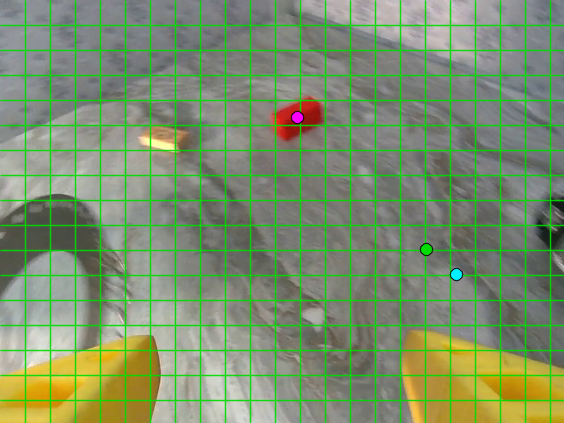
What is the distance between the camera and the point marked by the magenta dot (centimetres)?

47.8

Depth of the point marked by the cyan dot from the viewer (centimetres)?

33.6

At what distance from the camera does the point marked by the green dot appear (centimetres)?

35.6

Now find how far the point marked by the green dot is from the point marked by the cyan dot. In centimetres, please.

3.4

